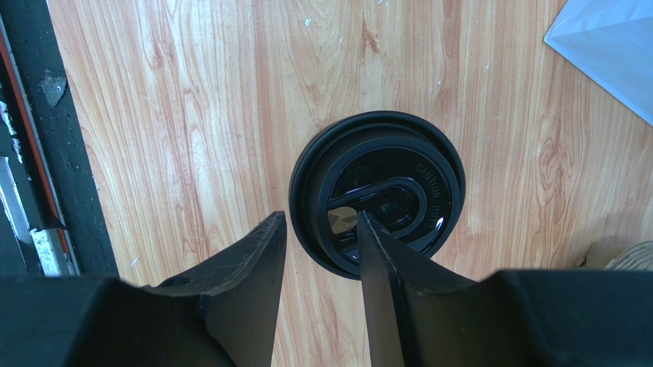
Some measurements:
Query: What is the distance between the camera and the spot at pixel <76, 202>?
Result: Maybe 245 mm.
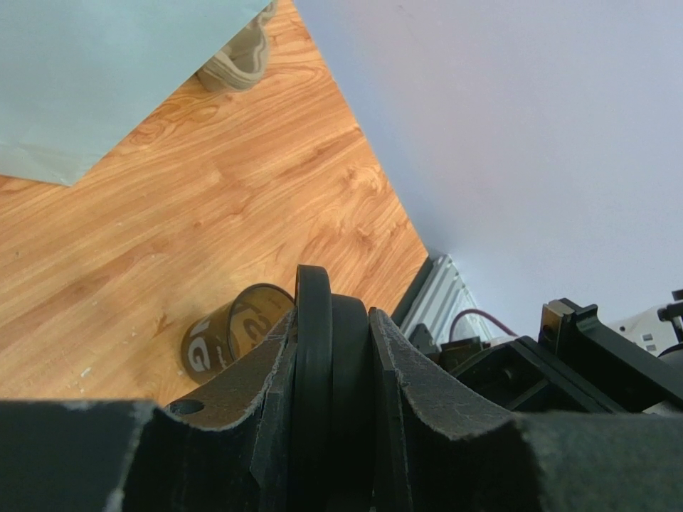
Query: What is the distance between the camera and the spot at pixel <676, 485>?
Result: Maybe 29 mm.
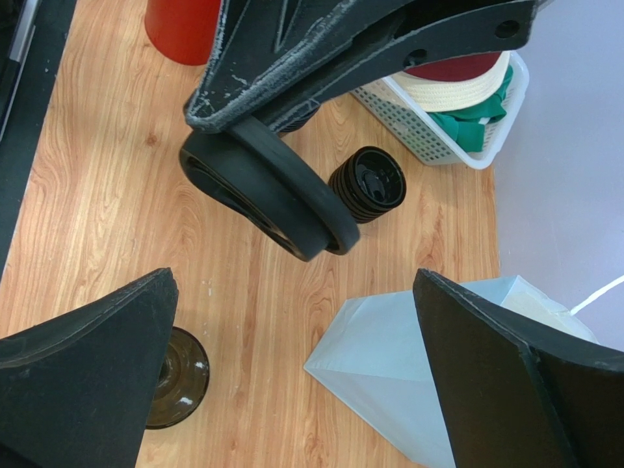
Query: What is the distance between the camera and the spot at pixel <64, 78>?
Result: Maybe 476 mm.
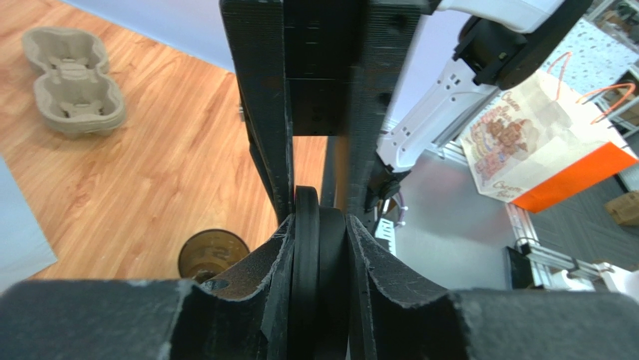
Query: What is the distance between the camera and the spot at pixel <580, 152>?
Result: Maybe 742 mm.
